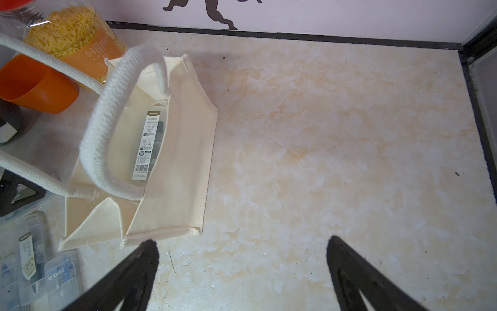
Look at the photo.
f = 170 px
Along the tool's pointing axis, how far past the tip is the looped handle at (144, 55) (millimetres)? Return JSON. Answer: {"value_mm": 65}
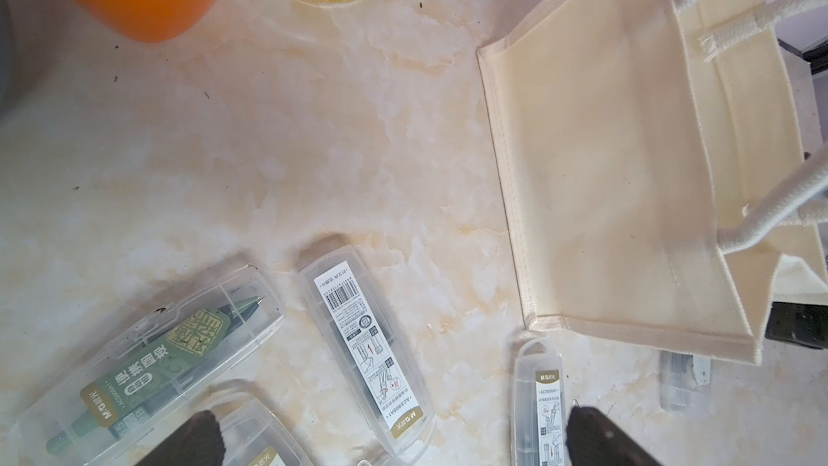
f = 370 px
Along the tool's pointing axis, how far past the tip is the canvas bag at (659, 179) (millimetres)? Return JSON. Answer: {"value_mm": 132}
